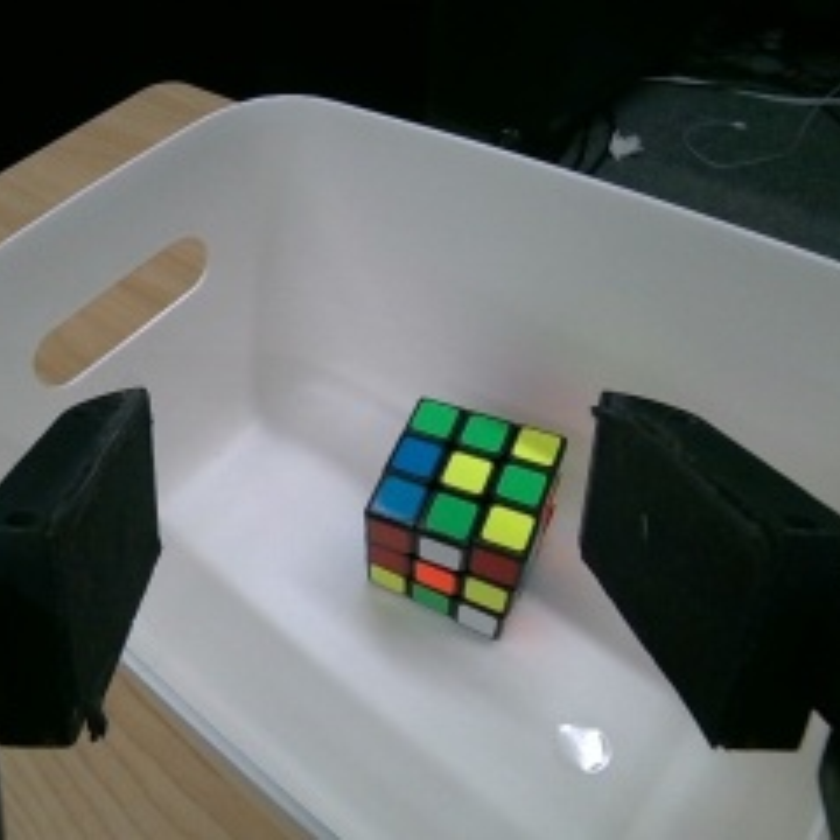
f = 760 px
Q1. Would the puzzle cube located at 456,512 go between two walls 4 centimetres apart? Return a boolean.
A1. False

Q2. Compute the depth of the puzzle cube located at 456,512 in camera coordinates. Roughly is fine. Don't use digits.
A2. Twenty-six centimetres.

